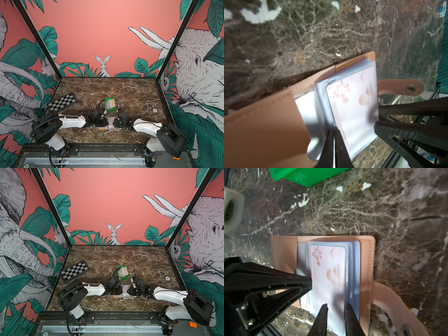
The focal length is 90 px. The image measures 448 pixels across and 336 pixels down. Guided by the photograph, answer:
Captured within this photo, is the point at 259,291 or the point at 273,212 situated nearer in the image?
the point at 259,291

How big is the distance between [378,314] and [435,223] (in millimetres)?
86

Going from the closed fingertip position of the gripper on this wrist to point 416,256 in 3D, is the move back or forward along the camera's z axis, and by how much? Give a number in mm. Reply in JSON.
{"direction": "back", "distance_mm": 18}

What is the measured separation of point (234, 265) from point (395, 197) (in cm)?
17.2

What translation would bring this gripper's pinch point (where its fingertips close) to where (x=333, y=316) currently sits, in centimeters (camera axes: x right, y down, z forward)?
(-0.2, 1.2, 0.8)

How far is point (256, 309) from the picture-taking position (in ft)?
0.309

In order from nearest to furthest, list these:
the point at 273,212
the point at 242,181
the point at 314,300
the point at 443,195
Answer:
1. the point at 443,195
2. the point at 314,300
3. the point at 273,212
4. the point at 242,181

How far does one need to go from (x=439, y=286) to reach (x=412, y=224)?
0.048 metres

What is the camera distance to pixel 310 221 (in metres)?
0.129

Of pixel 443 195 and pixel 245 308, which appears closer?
pixel 443 195

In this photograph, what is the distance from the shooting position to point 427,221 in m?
0.070

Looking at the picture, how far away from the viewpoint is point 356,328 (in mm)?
61

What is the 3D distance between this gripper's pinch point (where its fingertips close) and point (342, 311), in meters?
0.009

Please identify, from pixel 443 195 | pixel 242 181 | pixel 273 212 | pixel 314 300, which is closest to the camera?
pixel 443 195

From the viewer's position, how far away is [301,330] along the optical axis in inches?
6.29

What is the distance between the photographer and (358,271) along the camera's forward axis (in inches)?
3.60

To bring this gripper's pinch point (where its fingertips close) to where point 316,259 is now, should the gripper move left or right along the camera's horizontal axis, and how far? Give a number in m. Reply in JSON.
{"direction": "left", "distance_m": 0.021}

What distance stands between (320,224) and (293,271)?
0.254 ft

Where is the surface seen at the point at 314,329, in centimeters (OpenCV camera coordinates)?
(-1.4, 4.8, 6.0)

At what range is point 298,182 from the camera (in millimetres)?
109

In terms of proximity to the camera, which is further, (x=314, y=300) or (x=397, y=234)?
(x=314, y=300)

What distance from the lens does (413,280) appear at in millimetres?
77

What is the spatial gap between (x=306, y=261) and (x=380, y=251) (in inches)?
3.60

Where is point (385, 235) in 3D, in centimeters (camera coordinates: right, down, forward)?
(4.4, -1.3, 8.5)

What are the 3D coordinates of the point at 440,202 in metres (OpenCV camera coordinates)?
(0.072, -0.032, 0.066)

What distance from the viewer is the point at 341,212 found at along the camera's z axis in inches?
4.11

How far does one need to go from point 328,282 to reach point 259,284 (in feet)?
0.215
